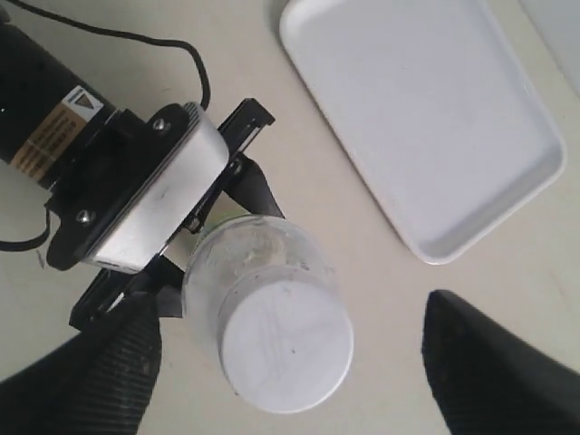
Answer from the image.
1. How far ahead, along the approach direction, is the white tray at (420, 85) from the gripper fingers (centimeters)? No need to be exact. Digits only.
32
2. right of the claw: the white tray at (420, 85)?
yep
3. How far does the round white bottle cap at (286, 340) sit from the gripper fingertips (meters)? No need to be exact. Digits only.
0.02
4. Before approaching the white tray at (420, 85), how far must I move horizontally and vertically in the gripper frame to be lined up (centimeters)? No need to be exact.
12 to the right; 3 up
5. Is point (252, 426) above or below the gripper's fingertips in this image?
below
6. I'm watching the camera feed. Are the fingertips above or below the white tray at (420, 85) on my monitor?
below
